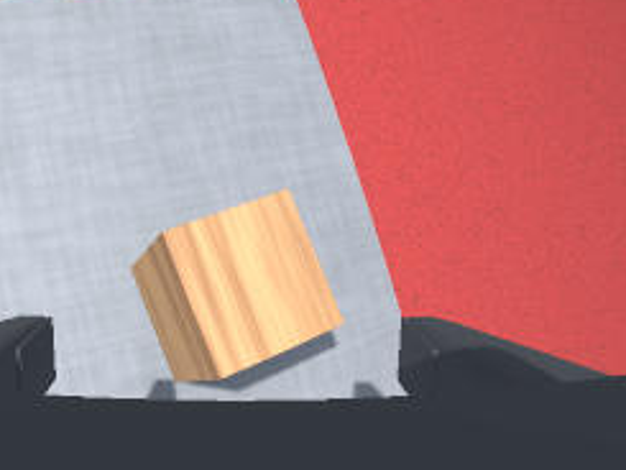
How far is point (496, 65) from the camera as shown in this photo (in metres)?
0.479

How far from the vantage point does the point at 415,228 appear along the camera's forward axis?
40.9 centimetres

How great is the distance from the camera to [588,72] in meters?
0.530

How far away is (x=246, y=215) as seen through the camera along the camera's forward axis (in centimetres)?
27.3

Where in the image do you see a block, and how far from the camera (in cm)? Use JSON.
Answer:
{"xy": [233, 289], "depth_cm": 26.3}

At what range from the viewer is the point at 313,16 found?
41.7cm
